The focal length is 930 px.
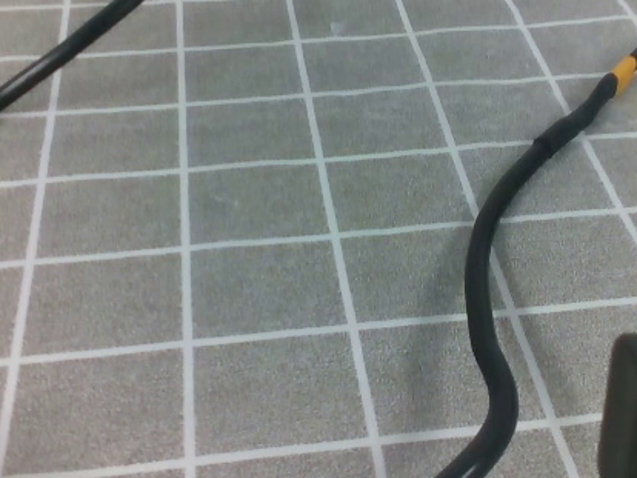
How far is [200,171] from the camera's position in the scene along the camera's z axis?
33.0 cm

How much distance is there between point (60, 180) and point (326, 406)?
0.444ft

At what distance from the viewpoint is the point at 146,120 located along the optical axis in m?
0.352

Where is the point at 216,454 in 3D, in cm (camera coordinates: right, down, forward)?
(-2.7, 5.7, 25.1)

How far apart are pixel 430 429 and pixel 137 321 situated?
3.70 inches

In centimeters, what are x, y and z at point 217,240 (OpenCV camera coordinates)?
(-3.3, 0.0, 30.6)

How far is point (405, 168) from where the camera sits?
32.4 centimetres

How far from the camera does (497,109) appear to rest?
1.127ft

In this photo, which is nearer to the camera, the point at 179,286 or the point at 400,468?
the point at 400,468

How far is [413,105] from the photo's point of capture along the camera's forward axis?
1.142 ft

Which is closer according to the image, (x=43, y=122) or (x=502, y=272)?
(x=502, y=272)

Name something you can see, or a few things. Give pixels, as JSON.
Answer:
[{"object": "cable", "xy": [479, 289]}]

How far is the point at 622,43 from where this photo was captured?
369mm

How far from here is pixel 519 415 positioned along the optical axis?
9.91 inches

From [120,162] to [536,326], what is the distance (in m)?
0.158

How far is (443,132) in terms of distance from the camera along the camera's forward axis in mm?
336

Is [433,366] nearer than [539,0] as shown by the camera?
Yes
